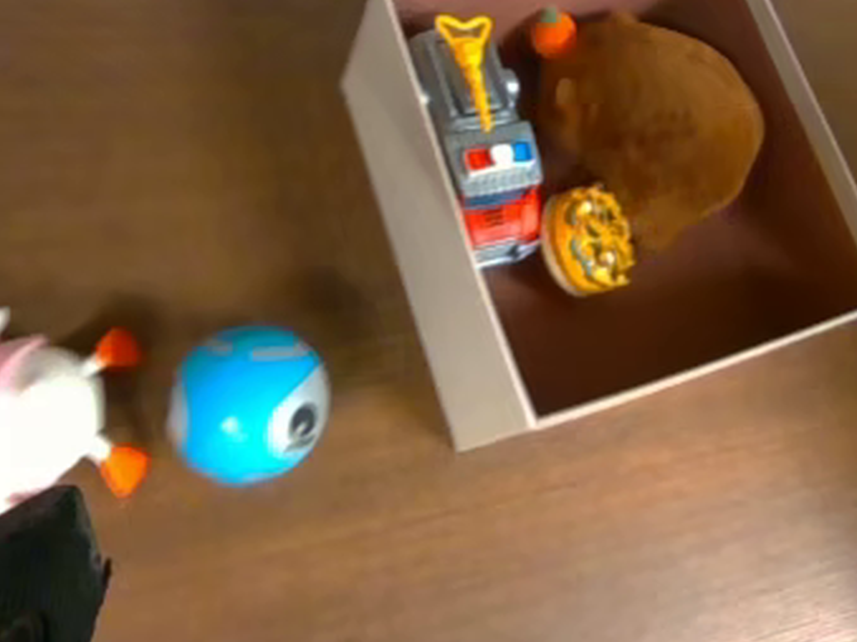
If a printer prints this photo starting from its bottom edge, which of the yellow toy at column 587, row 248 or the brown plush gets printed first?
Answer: the yellow toy
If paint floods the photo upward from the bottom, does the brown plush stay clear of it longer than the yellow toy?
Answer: yes
